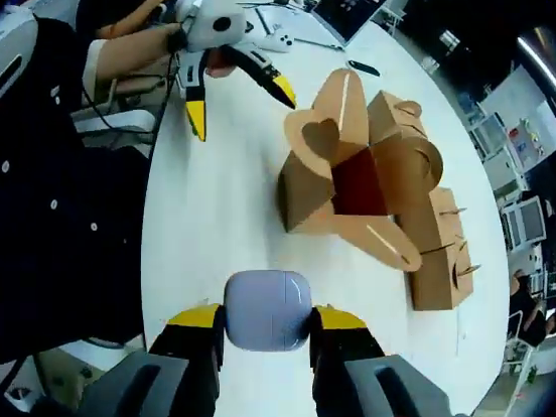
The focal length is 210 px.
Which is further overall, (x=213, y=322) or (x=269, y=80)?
(x=269, y=80)

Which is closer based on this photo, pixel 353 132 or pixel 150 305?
pixel 150 305

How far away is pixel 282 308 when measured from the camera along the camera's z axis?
100mm

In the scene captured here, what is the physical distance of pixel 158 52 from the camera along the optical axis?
22.6 cm

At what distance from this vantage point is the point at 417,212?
0.919 feet

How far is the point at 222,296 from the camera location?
22.0cm

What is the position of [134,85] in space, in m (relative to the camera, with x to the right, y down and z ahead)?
(-0.560, -0.492, 0.593)

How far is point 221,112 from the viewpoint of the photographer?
1.013 ft

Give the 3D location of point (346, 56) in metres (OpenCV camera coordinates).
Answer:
(0.223, -0.472, 0.516)

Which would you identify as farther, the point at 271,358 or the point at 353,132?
the point at 353,132

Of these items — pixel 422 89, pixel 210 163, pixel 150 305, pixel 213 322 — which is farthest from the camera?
pixel 422 89

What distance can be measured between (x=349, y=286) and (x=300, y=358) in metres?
0.11

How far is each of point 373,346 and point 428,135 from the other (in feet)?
2.10

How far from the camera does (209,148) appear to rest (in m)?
0.28

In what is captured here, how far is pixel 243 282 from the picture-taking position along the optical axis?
0.10m

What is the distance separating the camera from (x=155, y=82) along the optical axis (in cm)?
64.6

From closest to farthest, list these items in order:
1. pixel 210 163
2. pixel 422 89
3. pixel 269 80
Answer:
pixel 269 80
pixel 210 163
pixel 422 89

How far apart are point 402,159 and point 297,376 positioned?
11.41 inches

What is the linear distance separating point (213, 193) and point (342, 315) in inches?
8.49

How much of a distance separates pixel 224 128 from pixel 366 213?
23.4 cm

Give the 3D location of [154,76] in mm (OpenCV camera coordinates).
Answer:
(-503, -552, 644)

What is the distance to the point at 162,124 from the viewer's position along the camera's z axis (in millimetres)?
275
